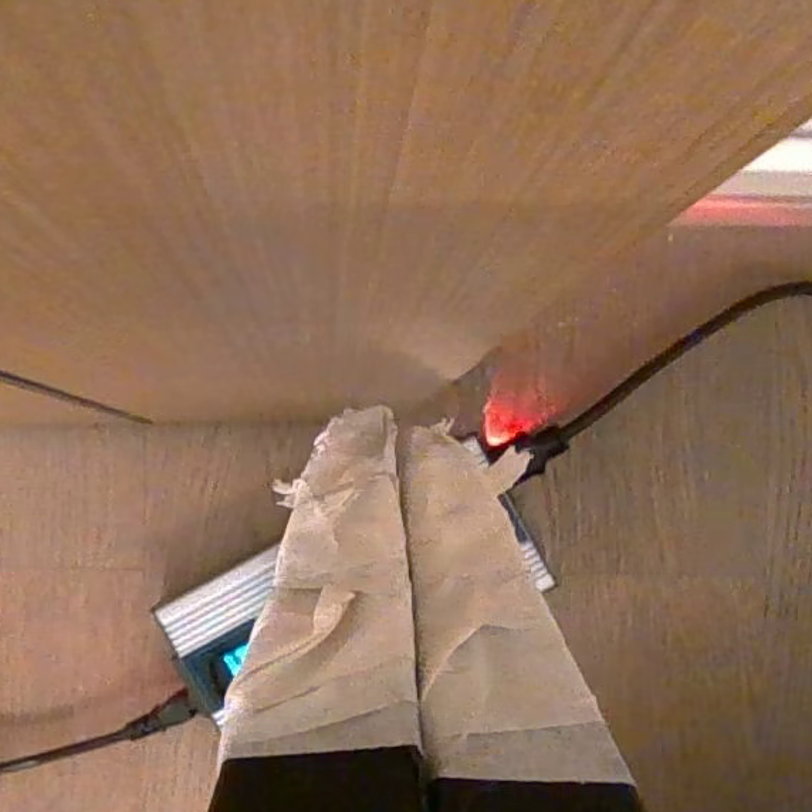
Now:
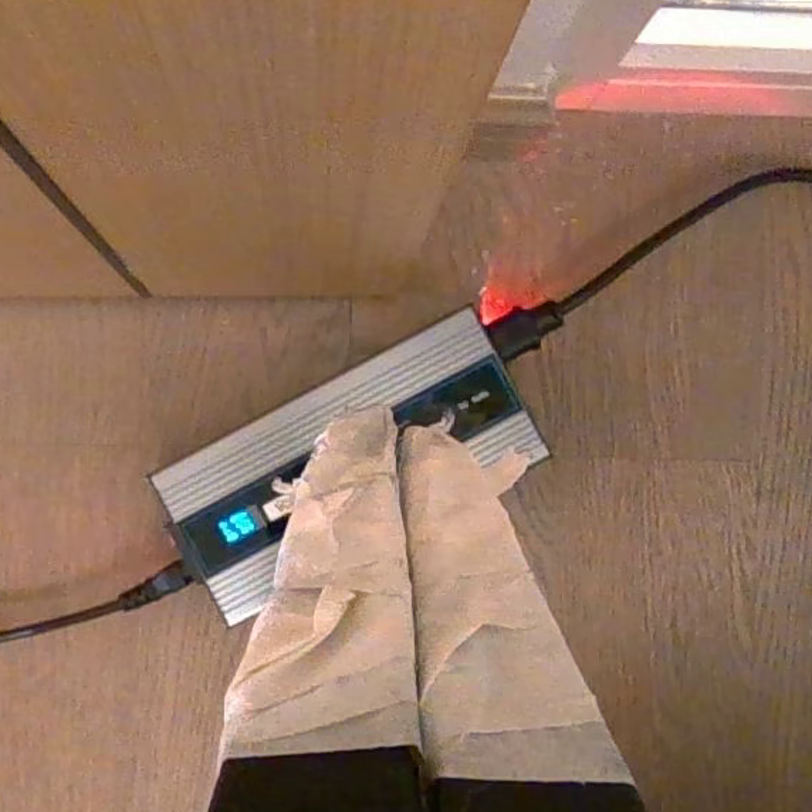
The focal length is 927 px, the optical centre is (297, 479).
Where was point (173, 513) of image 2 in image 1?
[178, 647]
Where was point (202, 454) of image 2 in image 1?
[207, 588]
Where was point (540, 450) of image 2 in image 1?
[546, 572]
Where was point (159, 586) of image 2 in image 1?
[164, 717]
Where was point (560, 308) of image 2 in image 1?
[565, 432]
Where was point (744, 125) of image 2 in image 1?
[750, 236]
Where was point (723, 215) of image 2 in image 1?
[729, 327]
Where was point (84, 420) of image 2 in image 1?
[88, 544]
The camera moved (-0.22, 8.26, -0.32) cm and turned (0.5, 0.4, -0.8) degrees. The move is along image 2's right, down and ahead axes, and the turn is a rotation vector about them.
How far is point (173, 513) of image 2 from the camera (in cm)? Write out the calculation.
Match in image 1: (178, 647)
Lens distortion: small
Without the rotation = (178, 647) rotated by (-0.5, -0.4, 0.8) degrees = (169, 654)
Parallax in y = 654 - 513 = 141 px
Pixels from centre = 654 - 479 = 175 px
Depth = (focal length * move down - pixels from centre * move ahead) / parallax = (927 * 8.26 - 175 * (-0.32)) / 141 = (7657.02 - (-56)) / 141 = 7713.02 / 141 = 54.7 cm
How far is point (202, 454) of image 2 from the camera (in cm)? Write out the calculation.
Match in image 1: (207, 588)
Lens distortion: small
Without the rotation = (207, 588) rotated by (-0.5, -0.4, 0.8) degrees = (199, 595)
Parallax in y = 595 - 454 = 141 px
Pixels from centre = 595 - 479 = 116 px
Depth = (focal length * move down - pixels from centre * move ahead) / parallax = (927 * 8.26 - 116 * (-0.32)) / 141 = (7657.02 - (-37.12)) / 141 = 7694.14 / 141 = 54.6 cm
